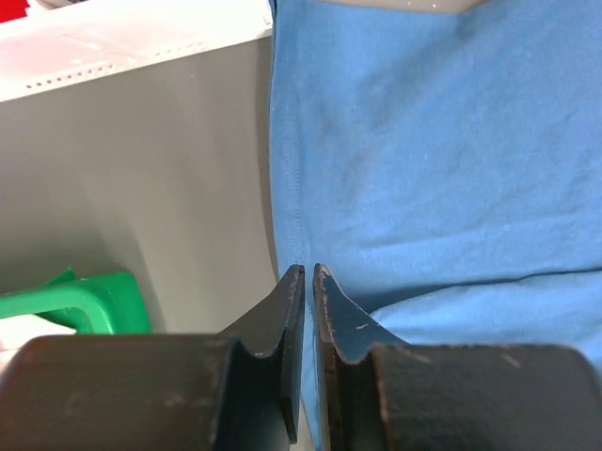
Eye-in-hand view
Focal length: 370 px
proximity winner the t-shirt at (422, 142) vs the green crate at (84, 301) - the green crate
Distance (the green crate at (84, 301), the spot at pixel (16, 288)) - 11 cm
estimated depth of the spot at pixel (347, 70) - 22 cm
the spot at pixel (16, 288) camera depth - 26 cm
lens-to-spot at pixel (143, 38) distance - 18 cm
